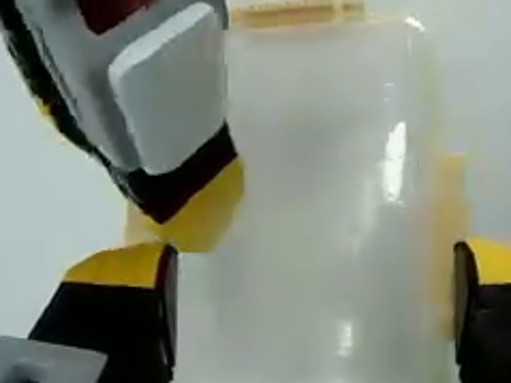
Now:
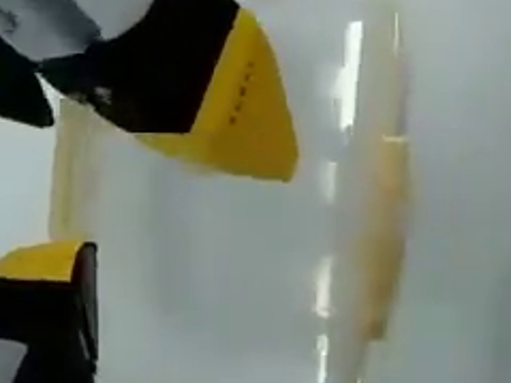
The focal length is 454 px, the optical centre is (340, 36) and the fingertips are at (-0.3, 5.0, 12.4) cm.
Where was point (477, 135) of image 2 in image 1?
out of view
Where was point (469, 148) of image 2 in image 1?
out of view
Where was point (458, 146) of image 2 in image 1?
[500, 199]
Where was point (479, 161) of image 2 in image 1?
out of view
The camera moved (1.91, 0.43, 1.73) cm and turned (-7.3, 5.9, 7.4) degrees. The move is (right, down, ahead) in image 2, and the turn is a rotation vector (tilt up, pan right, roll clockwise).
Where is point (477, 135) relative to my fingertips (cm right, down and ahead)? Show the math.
In image 1: out of view, so can't triangulate
Depth by eye ≈ 18.8 cm
Right of the camera ≈ 6.0 cm
Down from the camera ≈ 4.3 cm
From the fingertips = (right, down, depth) − fingertips = (6.0, 4.3, 18.8) − (-0.3, 5.0, 12.4) = (6.3, -0.7, 6.4) cm
Would the fingertips close on that exact spot? no
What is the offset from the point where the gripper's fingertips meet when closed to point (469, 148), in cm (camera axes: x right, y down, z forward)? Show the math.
In image 1: out of view, so can't triangulate
Depth by eye ≈ 18.7 cm
Right of the camera ≈ 5.6 cm
Down from the camera ≈ 4.9 cm
From the fingertips = (right, down, depth) − fingertips = (5.6, 4.9, 18.7) − (-0.3, 5.0, 12.4) = (5.9, -0.1, 6.3) cm
Would the fingertips close on that exact spot? no
